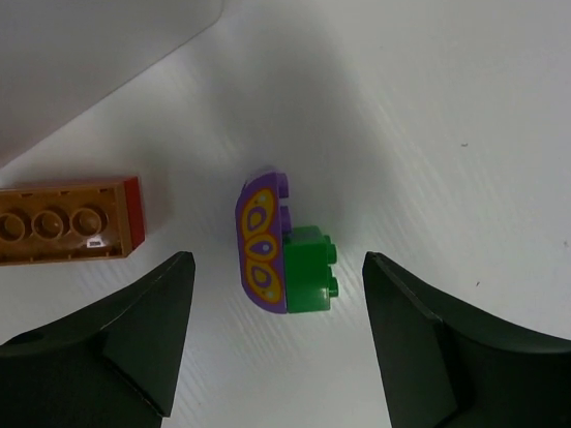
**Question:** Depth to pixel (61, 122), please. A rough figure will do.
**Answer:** The camera's distance to pixel (61, 122) comes out to 183mm.

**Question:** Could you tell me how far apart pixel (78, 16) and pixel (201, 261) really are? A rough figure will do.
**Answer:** The real-world distance between pixel (78, 16) and pixel (201, 261) is approximately 126mm.

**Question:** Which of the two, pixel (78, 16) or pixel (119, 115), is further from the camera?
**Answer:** Comparing pixel (119, 115) and pixel (78, 16), the more distant object is pixel (119, 115).

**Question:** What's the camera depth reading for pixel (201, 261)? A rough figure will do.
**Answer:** Seen from the camera, pixel (201, 261) lies at a depth of 205mm.

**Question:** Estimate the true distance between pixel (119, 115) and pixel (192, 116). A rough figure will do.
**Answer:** Pixel (192, 116) lies at a distance from pixel (119, 115) of about 34mm.

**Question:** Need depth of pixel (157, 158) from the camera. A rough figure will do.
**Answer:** Along the camera's viewing axis, pixel (157, 158) is 194mm out.

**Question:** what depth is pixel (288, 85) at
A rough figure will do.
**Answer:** The camera's distance to pixel (288, 85) comes out to 190mm.

